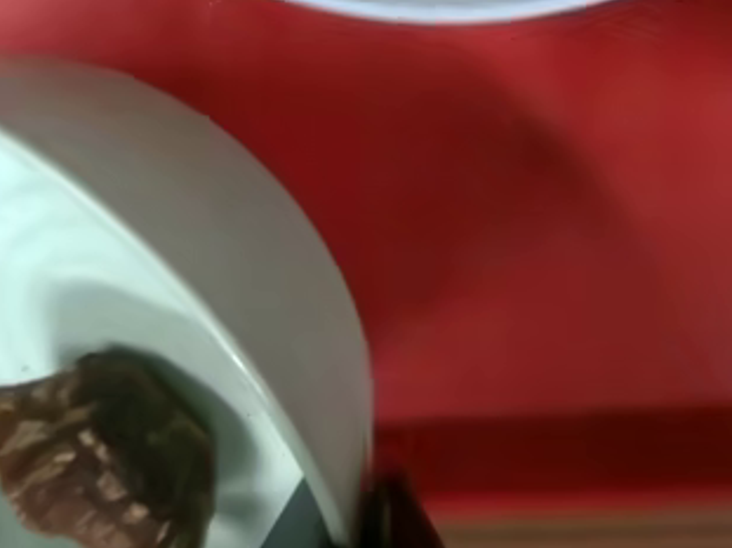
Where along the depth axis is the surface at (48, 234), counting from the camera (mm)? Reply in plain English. That's 125mm.
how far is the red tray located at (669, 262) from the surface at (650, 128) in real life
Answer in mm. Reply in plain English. Estimated: 27mm.
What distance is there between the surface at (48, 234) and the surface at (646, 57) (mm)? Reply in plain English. ~103mm
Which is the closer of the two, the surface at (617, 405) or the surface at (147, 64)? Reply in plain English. The surface at (147, 64) is closest.
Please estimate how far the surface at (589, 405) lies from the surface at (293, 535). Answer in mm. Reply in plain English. 101mm or so.
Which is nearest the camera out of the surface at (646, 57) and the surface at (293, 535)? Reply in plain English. Should be the surface at (293, 535).
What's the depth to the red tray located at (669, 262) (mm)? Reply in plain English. The red tray located at (669, 262) sits about 144mm away.
